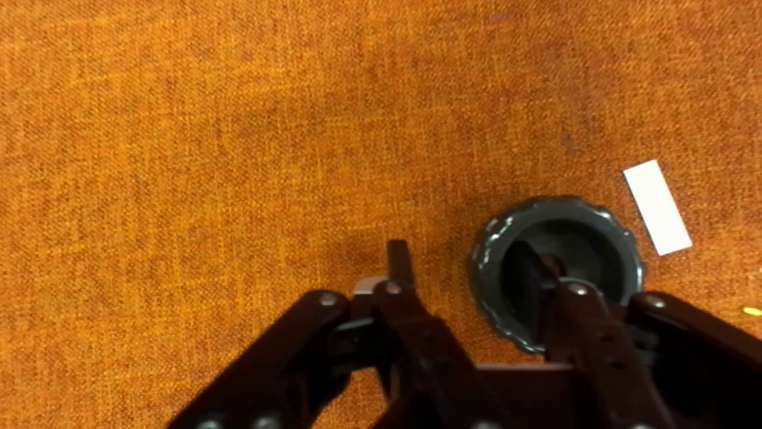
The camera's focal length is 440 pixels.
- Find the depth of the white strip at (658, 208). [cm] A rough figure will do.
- It's 17 centimetres away.
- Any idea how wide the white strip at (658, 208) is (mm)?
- 14 millimetres wide.
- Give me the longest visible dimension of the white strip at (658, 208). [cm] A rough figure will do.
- around 4 centimetres
